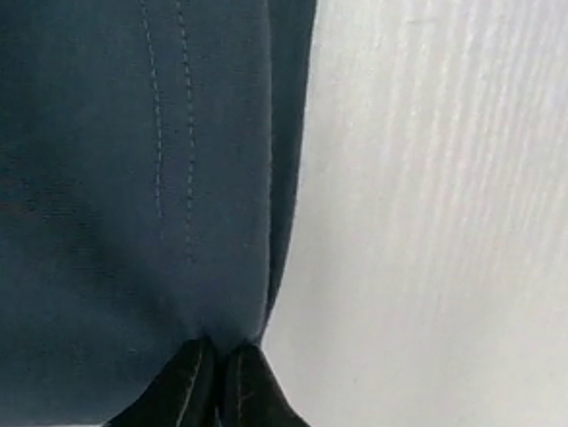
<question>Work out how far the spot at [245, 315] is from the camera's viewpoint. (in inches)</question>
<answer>6.1 in</answer>
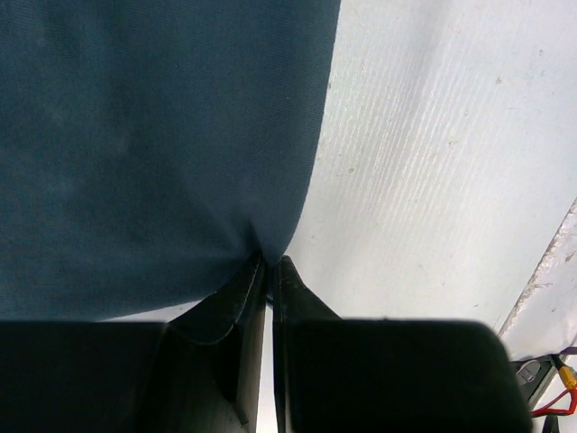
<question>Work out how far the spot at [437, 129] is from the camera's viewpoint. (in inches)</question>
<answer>6.6 in</answer>
